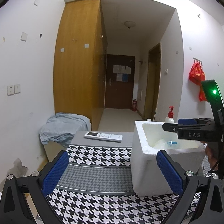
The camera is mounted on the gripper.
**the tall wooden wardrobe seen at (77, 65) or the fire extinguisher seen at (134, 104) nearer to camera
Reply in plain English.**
Pretty sure it's the tall wooden wardrobe.

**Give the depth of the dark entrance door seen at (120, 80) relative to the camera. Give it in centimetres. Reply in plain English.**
Depth: 380 centimeters.

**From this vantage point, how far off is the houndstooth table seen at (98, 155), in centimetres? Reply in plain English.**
40 centimeters or so.

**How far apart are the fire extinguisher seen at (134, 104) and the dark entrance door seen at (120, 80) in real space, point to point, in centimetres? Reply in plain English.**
It's about 103 centimeters.

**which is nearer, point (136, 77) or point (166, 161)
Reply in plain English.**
Point (166, 161) sits closer.

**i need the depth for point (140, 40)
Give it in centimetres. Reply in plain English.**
The depth is 292 centimeters.

